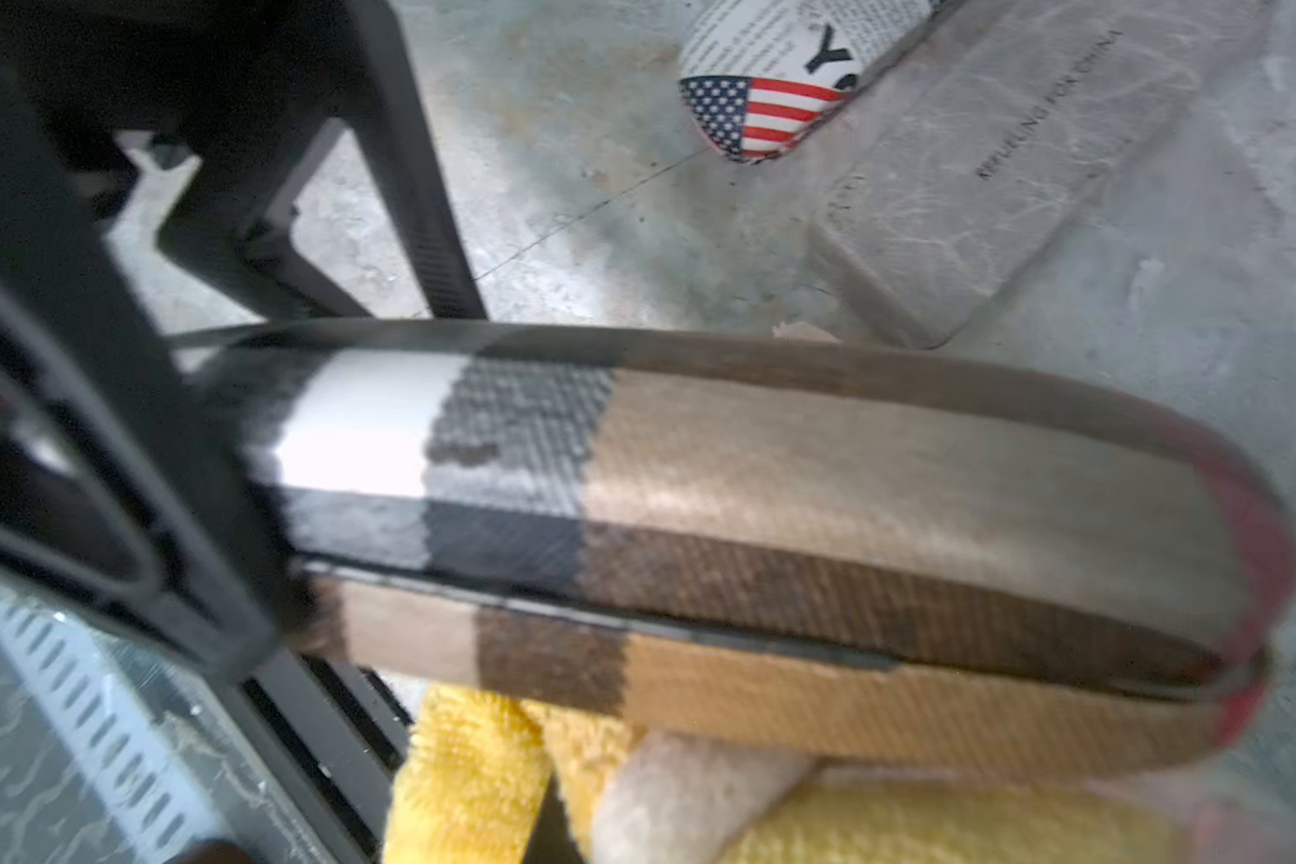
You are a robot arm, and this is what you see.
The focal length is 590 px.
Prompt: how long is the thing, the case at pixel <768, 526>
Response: 10.4 centimeters

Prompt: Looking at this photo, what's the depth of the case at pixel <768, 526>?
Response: 5.4 centimeters

